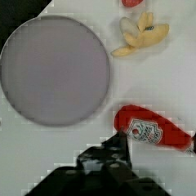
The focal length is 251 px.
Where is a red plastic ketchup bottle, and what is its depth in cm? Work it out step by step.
Location: (153, 131)
Endpoints: (148, 142), (159, 114)
Size in the image = sqrt((159 - 148)**2 + (142 - 114)**2) = 30 px
Actual size ~ 6.8 cm
Depth = focal length * actual size / size in the image = 251 * 6.8 / 30 = 56.9 cm
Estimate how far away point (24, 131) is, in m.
0.56
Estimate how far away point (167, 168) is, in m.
0.59
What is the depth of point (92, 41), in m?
0.56
